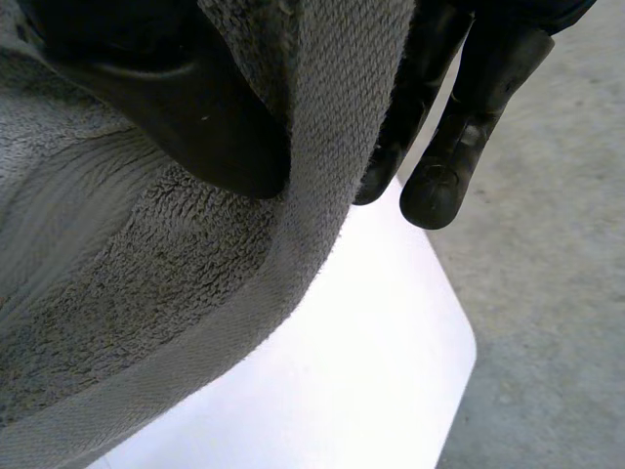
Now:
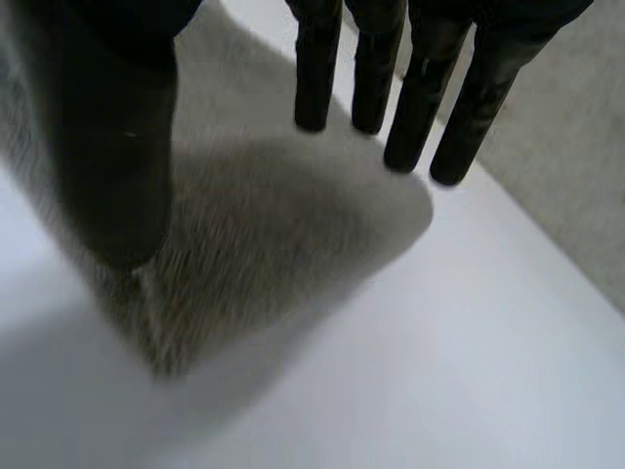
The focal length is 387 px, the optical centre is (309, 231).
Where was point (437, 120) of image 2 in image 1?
[347, 81]
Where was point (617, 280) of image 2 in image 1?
[456, 258]
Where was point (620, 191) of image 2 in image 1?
[475, 184]
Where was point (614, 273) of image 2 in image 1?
[455, 251]
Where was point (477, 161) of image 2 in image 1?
[373, 129]
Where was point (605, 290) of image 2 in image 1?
[446, 264]
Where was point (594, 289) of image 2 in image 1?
[436, 262]
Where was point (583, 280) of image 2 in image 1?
[428, 253]
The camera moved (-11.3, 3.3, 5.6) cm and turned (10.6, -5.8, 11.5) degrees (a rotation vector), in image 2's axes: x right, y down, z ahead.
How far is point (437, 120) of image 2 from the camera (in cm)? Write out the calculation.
Match in image 1: (347, 81)
Lens distortion: small
Corrected for the turn = (347, 81) rotated by (-10.6, 5.8, -11.5) degrees = (361, 149)
Shift in x = 361 - 437 = -76 px
Pixels from centre = 361 - 309 = 52 px
Depth = (focal length * move right - pixels from centre * move ahead) / shift = (387 * (-11.3) - 52 * 5.6) / (-76) = (-4373.1 - 291.2) / (-76) = -4664.3 / (-76) = 61.4 cm
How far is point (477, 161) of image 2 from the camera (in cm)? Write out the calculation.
Match in image 1: (373, 129)
Lens distortion: small
Corrected for the turn = (373, 129) rotated by (-10.6, 5.8, -11.5) degrees = (397, 187)
Shift in x = 397 - 477 = -80 px
Pixels from centre = 397 - 309 = 88 px
Depth = (focal length * move right - pixels from centre * move ahead) / shift = (387 * (-11.3) - 88 * 5.6) / (-80) = (-4373.1 - 492.8) / (-80) = -4865.9 / (-80) = 60.8 cm
